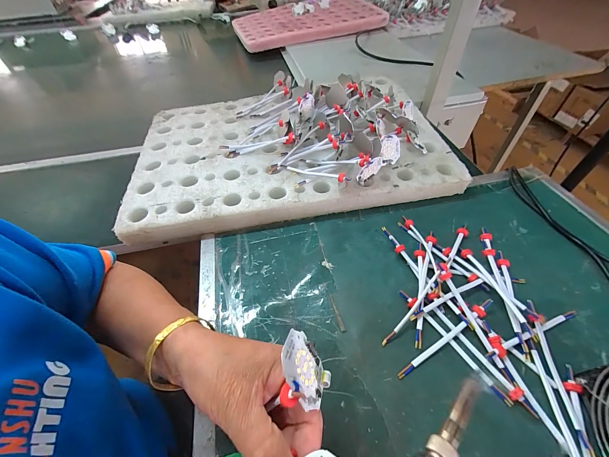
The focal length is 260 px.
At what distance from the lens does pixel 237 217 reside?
38.8 cm

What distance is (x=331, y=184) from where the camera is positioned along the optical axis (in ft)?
1.374

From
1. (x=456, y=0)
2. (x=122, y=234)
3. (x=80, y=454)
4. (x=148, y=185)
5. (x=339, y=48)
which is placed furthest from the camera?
(x=339, y=48)

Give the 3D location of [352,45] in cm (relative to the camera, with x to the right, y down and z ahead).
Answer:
(16.4, -63.2, 90.6)

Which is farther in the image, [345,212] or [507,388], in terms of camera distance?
[345,212]

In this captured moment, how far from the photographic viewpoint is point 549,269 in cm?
34.6

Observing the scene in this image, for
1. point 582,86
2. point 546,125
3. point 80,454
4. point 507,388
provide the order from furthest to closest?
point 546,125
point 582,86
point 507,388
point 80,454

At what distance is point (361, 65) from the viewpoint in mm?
813

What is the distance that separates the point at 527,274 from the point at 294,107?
44.4 centimetres

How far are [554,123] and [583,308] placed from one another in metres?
2.207

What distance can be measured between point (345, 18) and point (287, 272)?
3.777 ft

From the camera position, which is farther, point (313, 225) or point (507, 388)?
point (313, 225)

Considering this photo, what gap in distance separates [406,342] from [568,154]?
2.205m

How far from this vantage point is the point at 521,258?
35.8 centimetres

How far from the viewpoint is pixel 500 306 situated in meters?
0.313

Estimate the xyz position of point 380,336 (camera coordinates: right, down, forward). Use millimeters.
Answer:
(85, 121, 294)

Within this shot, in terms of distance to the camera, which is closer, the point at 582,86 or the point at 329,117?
the point at 329,117

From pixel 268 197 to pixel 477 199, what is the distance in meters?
0.346

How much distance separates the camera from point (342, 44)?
93.9 cm

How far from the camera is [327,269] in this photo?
358 mm

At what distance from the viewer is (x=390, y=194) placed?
1.351 ft

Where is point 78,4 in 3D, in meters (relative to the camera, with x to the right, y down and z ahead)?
(-1.613, -1.599, 1.879)

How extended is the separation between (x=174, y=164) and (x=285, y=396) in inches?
16.85
